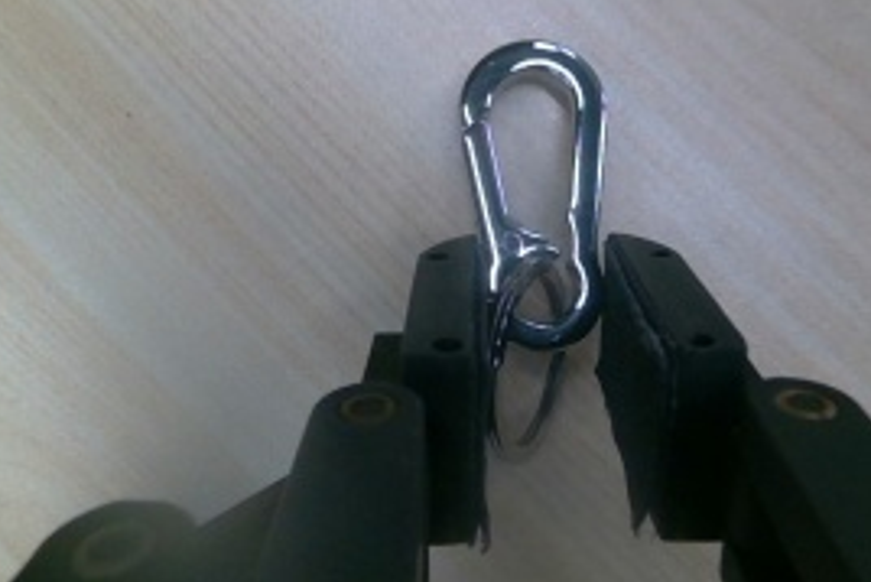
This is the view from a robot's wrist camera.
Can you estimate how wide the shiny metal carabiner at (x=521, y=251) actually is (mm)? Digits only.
20

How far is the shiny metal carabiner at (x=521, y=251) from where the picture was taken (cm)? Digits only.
9.6

